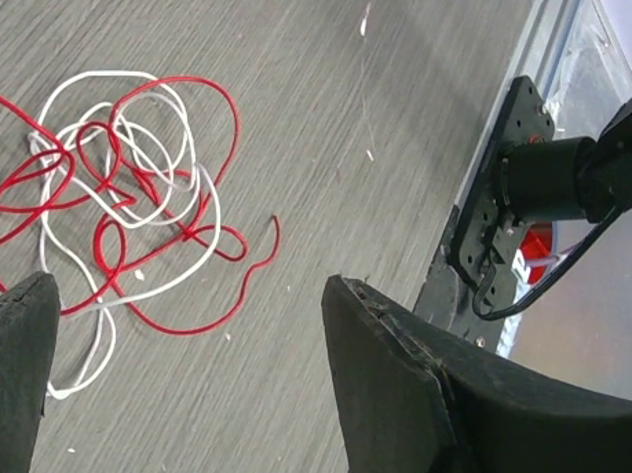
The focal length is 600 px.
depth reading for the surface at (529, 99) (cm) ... 54.8
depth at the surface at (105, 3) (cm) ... 25.6
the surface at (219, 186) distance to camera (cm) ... 30.4
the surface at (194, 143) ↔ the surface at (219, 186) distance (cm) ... 2.6
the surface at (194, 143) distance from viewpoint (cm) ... 29.3
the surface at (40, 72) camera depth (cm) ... 23.3
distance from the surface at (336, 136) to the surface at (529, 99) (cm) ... 25.0
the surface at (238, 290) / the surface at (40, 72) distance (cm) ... 14.6
